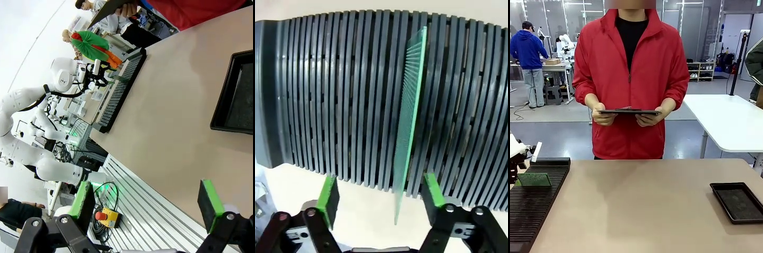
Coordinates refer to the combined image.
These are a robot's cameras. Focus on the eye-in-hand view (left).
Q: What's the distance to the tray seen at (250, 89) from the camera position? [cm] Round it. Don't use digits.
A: Thirty-one centimetres
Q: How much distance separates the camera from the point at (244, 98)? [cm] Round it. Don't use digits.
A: Thirty-two centimetres
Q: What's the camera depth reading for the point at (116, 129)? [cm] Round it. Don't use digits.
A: Eighty-six centimetres
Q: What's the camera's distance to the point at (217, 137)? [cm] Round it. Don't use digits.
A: Thirty-five centimetres
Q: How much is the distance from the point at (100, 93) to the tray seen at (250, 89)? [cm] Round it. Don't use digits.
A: One hundred eighty-eight centimetres
